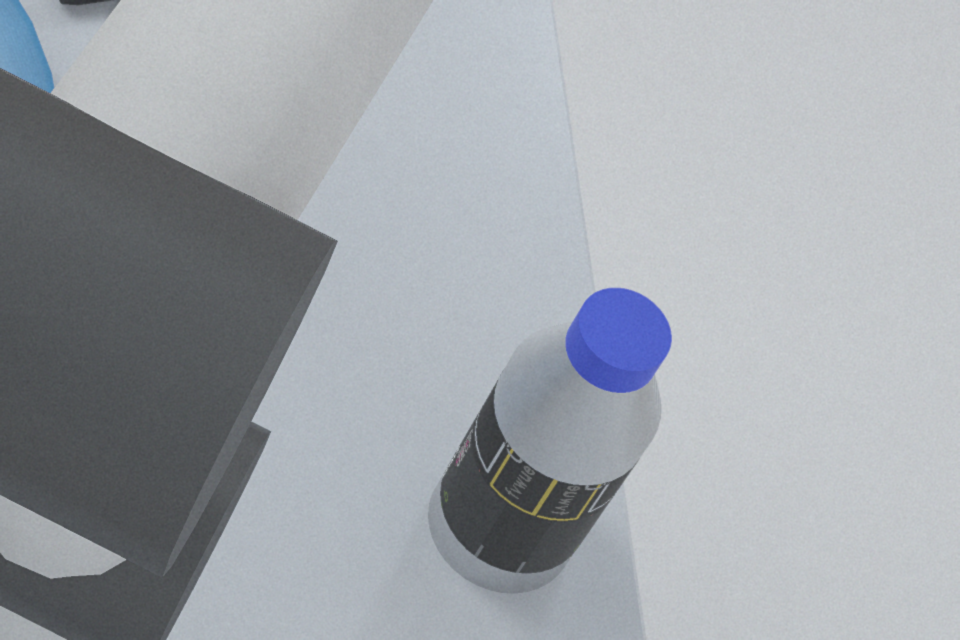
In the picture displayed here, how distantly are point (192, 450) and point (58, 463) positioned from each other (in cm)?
2.5

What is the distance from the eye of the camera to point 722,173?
205.3 centimetres

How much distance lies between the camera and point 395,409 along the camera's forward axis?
36.82 inches

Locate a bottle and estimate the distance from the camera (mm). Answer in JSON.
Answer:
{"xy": [552, 444], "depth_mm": 836}

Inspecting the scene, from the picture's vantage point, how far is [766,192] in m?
2.06

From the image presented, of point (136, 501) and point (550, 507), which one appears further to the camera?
point (550, 507)

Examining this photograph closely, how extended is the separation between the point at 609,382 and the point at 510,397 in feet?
0.12

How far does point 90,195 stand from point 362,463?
1.510 ft

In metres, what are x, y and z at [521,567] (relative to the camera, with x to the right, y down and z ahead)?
(0.014, 0.082, 0.893)

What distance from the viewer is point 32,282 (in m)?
0.46

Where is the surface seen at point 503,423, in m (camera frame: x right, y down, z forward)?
(0.007, 0.032, 0.848)

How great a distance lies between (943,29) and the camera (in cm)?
220.8

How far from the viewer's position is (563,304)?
981mm

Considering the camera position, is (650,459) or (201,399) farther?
(650,459)

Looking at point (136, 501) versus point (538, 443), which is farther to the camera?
point (538, 443)

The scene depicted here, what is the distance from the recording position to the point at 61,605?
0.66 m

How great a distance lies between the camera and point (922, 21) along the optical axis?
220.5 cm

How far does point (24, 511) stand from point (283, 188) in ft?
0.33
